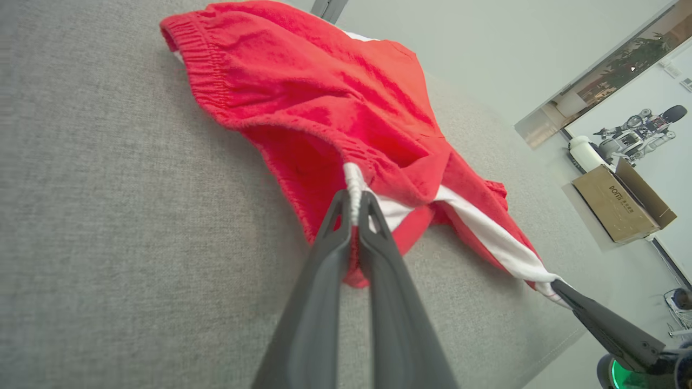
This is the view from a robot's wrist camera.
Q1. How far into the scene is the spot at (578, 273), counting from the camera? Tell me briefly.
A1. It's 14.4 inches away.

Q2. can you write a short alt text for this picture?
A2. a wrist camera view of gripper jaws holding a piece of red and white clothing on a grey fabric surface.

Q3. Could you work out the distance between the spot at (151, 153) and the red shorts located at (324, 92)? Tell me briefly.
A3. About 4.1 inches.

Q4. Looking at this photo, what's the depth of the spot at (217, 329)? Tell me briefly.
A4. It's about 4.5 inches away.

Q5. depth from camera for the spot at (386, 73)
Tell me briefly.
A5. Maybe 8.8 inches.

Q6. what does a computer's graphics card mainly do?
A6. it mainly handles rendering images and video so they can be shown on a screen.

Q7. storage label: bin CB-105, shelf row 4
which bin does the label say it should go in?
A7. it should go in bin CB-105.

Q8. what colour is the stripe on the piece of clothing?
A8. the stripe is white.

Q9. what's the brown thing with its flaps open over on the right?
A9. it's an open cardboard box.

